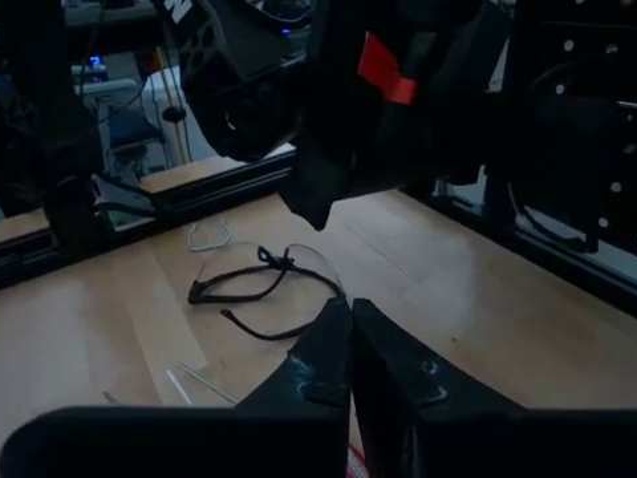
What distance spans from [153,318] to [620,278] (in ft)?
1.295

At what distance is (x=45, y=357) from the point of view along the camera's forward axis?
35.5cm

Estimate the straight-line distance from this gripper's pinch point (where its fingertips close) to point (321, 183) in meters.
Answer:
0.147

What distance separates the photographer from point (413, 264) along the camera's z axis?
16.60 inches

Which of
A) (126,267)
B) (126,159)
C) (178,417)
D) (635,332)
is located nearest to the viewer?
(178,417)

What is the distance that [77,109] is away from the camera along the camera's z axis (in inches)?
16.16

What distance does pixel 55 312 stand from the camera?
0.402 meters

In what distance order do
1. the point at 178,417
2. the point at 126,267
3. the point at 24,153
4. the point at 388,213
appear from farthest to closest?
the point at 388,213 → the point at 126,267 → the point at 24,153 → the point at 178,417

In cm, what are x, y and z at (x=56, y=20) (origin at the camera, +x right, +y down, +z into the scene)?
(-22.1, -18.4, 35.4)

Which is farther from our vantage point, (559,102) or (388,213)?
(388,213)

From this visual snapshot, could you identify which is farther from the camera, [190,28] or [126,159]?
[126,159]

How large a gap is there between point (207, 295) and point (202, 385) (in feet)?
0.329

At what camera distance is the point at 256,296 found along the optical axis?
0.395 meters

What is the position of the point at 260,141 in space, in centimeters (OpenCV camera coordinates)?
(-3.4, -5.7, 25.2)

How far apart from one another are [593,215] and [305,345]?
36.6cm

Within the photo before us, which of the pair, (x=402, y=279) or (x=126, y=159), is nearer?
(x=402, y=279)

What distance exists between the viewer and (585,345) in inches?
12.68

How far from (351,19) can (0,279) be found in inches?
17.52

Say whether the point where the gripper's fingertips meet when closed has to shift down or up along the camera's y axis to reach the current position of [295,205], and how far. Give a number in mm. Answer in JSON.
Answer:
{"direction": "up", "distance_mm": 39}

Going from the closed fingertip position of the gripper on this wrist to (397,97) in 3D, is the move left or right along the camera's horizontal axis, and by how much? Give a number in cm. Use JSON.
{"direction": "right", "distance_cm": 3.3}

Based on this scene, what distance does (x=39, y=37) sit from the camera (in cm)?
35.3

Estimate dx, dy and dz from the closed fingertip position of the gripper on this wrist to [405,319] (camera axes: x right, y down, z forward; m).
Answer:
(0.065, 0.048, 0.251)

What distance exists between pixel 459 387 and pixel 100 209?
509 millimetres

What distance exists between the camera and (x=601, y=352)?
1.038 feet

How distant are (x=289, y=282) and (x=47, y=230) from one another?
1.029ft

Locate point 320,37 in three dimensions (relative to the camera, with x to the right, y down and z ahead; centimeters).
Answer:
(0.1, -10.0, 21.5)

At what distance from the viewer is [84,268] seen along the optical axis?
18.15 inches
